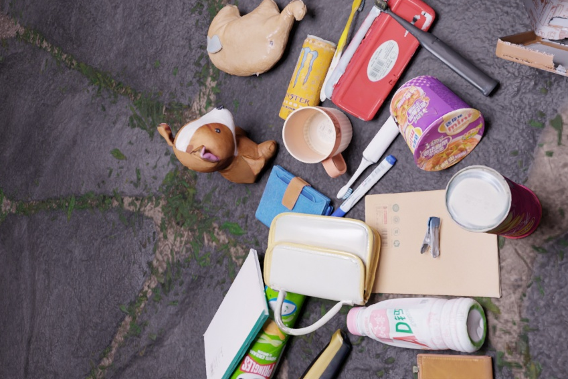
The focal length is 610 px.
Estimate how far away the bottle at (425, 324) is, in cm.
84.3
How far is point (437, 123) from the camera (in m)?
0.802
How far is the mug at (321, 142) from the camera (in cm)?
94.6
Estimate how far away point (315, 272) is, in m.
0.870
